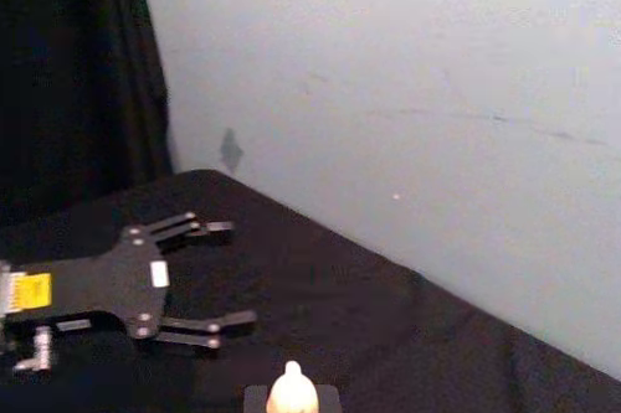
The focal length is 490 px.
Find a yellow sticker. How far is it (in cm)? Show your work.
Position in the image: (31, 289)
Endpoints: (13, 291), (50, 291)
Span in pixels = 50 - 13 = 37 px
Actual span ~ 2.2 cm
Depth = focal length * actual span / span in pixels = 490 * 2.2 / 37 = 29.1 cm
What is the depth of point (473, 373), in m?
0.391
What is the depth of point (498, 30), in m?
0.363
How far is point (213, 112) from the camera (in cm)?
77.1
